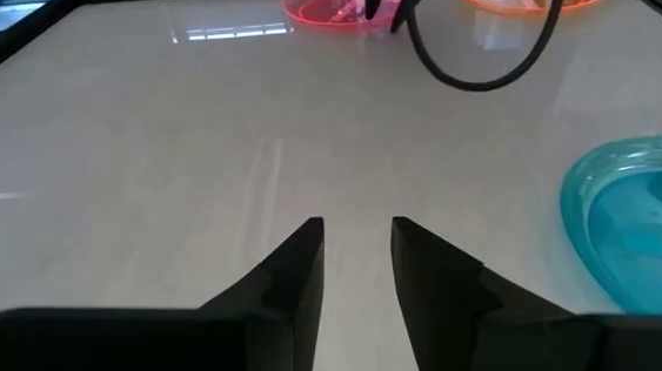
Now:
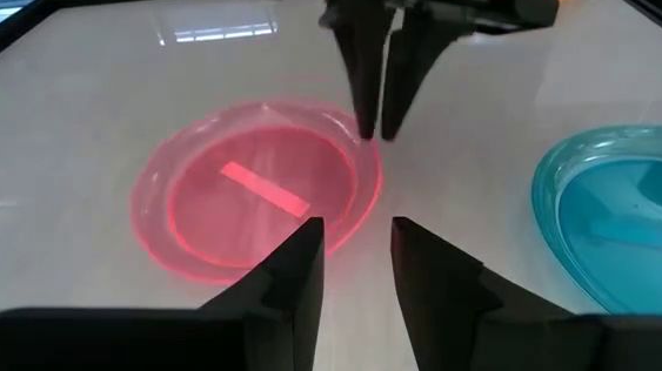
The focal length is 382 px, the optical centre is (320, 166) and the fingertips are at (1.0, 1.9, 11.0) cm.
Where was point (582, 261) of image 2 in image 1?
[612, 271]
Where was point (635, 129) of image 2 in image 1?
out of view
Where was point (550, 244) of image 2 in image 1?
[581, 255]
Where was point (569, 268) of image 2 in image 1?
[600, 278]
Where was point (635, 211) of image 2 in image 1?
out of view
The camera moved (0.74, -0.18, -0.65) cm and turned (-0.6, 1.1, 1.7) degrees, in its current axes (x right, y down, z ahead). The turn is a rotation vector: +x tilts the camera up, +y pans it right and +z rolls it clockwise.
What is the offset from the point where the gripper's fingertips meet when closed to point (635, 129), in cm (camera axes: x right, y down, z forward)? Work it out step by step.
Same point in image 1: out of view, so can't triangulate
Depth ≈ 23.4 cm
Right of the camera ≈ 19.5 cm
Down from the camera ≈ -2.3 cm
Offset = (right, down, depth) − fingertips = (19.5, -2.3, 23.4) − (1.0, 1.9, 11.0) = (18.5, -4.2, 12.4) cm
Between the fingers? no
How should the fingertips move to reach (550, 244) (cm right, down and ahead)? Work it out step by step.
Same point in image 1: (581, 255)
Lens distortion: small
Without the rotation = (581, 255) rotated by (0.6, -1.1, -1.7) degrees = (572, 242)
Parallax in x = 572 − 550 = 22 px
Pixels from centre = 572 − 320 = 252 px
Depth = (focal length × move right − pixels from centre × move ahead) ÷ parallax = (382 × 0.74 − 252 × (-0.65)) ÷ 22 = (282.68 − (-163.8)) ÷ 22 = 446.48 ÷ 22 = 20.3 cm
Right of the camera ≈ 12.4 cm
Down from the camera ≈ 4.2 cm
Offset = (right, down, depth) − fingertips = (12.4, 4.2, 20.3) − (1.0, 1.9, 11.0) = (11.4, 2.3, 9.3) cm
Between the fingers? no
